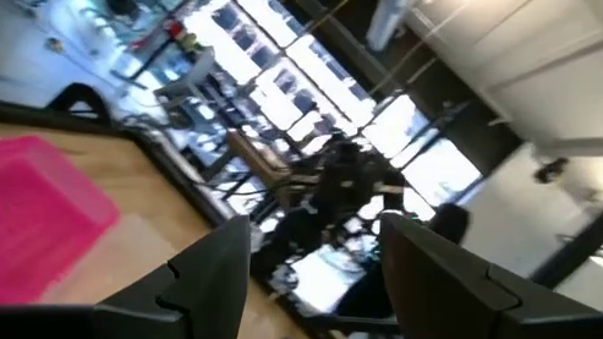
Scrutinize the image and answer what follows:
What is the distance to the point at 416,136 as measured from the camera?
4.309 m

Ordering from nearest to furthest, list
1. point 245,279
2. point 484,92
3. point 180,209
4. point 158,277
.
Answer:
point 158,277
point 245,279
point 180,209
point 484,92

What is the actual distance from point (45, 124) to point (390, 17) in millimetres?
3380

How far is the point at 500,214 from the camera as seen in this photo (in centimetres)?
402.2

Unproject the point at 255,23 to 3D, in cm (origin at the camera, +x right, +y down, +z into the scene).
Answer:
(-52.0, -161.9, 435.9)

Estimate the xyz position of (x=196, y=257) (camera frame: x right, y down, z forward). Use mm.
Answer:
(-20, 17, 76)

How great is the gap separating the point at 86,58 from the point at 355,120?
9.128ft

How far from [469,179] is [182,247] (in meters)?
4.154

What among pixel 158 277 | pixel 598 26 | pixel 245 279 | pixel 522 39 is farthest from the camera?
pixel 522 39

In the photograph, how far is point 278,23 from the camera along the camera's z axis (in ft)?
14.294

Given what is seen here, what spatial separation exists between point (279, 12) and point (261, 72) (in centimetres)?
70.3

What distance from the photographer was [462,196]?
4.137 m

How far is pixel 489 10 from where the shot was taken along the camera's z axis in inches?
125.18

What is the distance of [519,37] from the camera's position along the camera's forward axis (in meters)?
3.168

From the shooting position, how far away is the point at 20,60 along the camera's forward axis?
2.602m

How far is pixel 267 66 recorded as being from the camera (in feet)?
14.181

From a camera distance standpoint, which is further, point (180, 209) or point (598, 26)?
point (598, 26)

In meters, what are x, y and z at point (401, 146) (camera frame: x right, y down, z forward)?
(1.070, -0.250, 4.309)

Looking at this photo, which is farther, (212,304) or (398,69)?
(398,69)

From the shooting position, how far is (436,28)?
13.045 ft

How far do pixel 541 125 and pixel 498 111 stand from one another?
0.492 meters

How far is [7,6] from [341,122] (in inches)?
127.57

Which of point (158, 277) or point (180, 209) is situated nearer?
point (158, 277)
